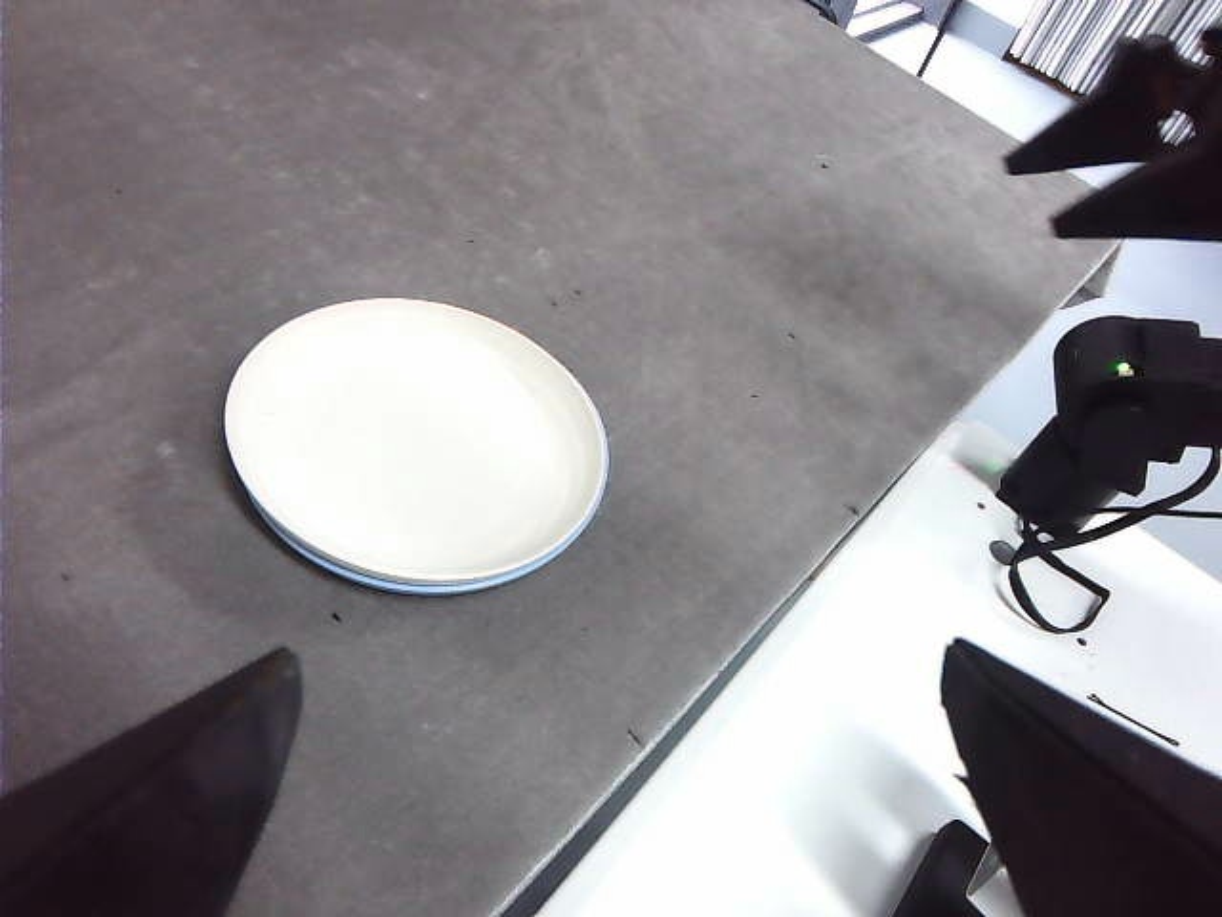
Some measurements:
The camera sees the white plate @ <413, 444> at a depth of 500 mm.
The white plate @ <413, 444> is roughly 207 mm across.
